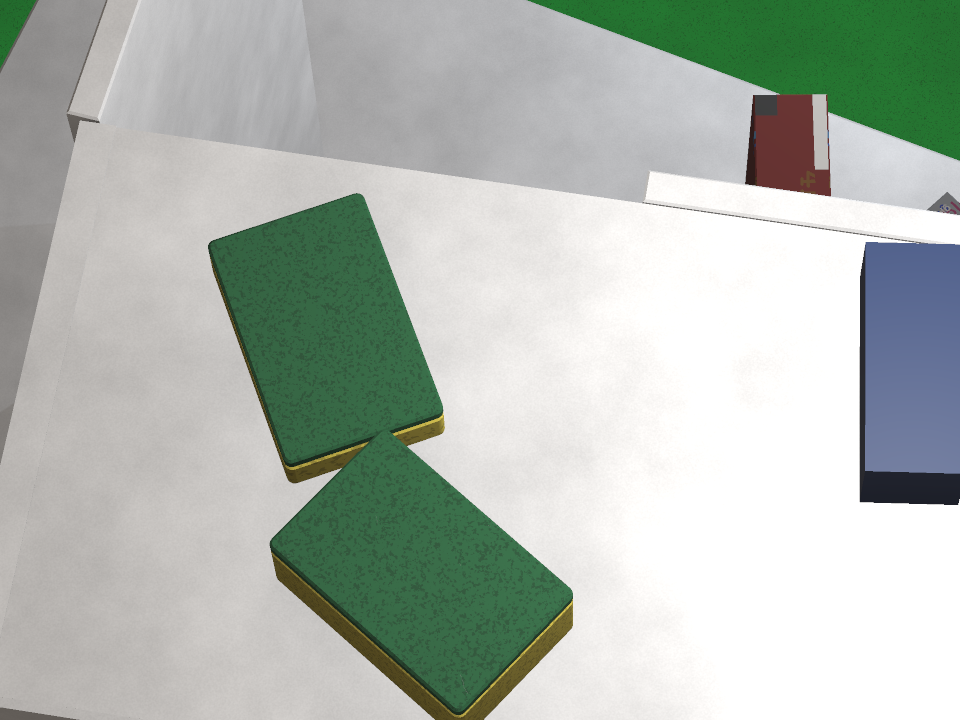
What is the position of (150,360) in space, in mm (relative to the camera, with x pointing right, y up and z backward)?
(-128, 0, -1537)

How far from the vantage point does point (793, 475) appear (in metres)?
1.51

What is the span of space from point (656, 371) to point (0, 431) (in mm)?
670

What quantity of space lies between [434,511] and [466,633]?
4.9 cm

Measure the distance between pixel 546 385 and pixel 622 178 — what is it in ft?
2.12

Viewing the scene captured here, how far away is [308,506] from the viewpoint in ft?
4.83

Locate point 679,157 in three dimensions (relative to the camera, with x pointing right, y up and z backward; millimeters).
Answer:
(109, 111, -2166)

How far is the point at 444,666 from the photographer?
56.95 inches

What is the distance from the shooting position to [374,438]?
1.48 meters

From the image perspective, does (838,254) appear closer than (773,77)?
Yes

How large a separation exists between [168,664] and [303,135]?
0.58 metres

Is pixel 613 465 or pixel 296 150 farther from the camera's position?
pixel 296 150

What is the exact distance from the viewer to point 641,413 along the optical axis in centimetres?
152.3

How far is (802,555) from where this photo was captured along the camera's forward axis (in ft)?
4.92

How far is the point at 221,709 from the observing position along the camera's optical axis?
148.2 centimetres

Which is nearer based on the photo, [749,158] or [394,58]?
[749,158]

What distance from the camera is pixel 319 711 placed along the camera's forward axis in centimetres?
148.1

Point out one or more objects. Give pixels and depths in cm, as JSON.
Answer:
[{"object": "sponge", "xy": [422, 582], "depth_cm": 145.9}]
